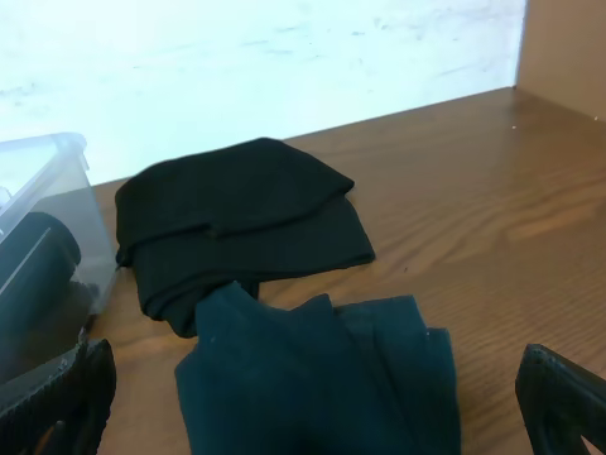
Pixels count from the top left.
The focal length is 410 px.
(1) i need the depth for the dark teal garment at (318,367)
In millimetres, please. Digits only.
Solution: 243
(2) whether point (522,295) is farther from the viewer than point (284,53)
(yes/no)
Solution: no
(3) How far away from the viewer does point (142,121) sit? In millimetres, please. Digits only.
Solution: 522
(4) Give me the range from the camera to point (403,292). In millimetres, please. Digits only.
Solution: 316
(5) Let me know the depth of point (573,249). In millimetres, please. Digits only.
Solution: 326
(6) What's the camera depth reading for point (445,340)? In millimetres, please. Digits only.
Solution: 267
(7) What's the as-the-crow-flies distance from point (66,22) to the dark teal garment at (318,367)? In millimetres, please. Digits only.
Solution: 455
